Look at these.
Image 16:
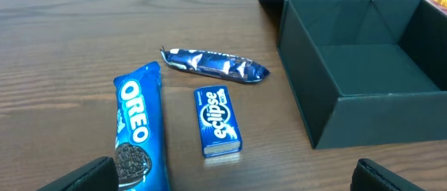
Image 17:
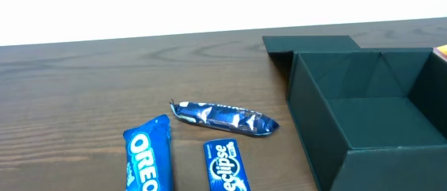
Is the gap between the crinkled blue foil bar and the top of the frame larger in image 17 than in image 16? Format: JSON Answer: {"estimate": "yes"}
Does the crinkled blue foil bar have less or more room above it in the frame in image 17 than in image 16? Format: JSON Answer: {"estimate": "more"}
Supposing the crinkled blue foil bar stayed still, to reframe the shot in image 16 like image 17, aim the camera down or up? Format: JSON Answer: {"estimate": "up"}
